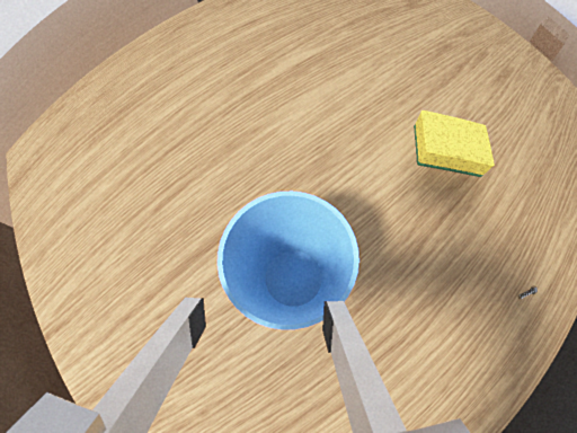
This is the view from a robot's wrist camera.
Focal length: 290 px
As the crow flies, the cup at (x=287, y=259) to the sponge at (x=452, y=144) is 0.224 m.
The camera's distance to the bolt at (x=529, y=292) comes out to 0.244 m.
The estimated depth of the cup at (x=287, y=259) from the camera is 0.280 m.
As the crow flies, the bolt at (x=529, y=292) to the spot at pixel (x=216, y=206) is 0.381 m.
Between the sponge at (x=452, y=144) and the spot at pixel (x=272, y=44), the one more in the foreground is the sponge at (x=452, y=144).
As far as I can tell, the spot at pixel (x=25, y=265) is 0.295 m from the camera.
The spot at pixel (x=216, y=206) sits 0.307 m from the camera.
